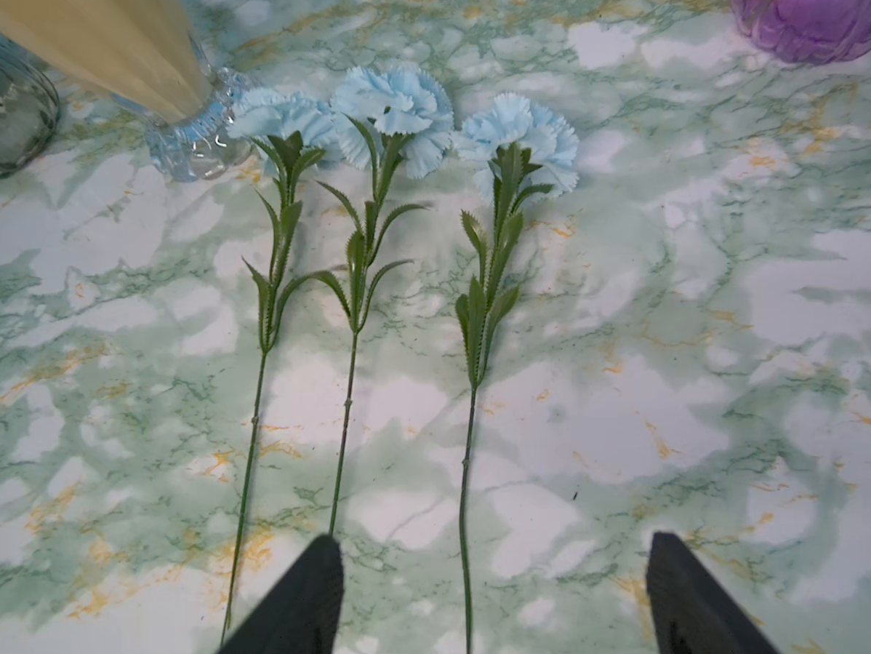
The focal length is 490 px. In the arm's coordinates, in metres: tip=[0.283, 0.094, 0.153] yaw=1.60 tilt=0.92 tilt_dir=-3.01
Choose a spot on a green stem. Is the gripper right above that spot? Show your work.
Green stem: pixel (262, 353)
Where the gripper would land: (527, 549)
Error right in the picture ≈ -0.147 m
Error up in the picture ≈ 0.092 m
Picture right, in the arm's axes = (cos(yaw), sin(yaw)) = (cos(1.60), sin(1.60)) = (-0.029, 1.000)
Picture up, in the arm's axes = (-sin(yaw), cos(yaw)) = (-1.000, -0.029)
Move = error right × picture right + error up × picture up = -0.147 × (-0.029, 1.000) + 0.092 × (-1.000, -0.029) = (-0.088, -0.150) m
Target = tip + move = (0.283, 0.094) + (-0.088, -0.150) = (0.195, -0.056) m
Length of the move = √((-0.088)² + (-0.150)²) = 0.174 m
Lined up (within 0.02 m)? 0.174 ≥ 0.02, so no
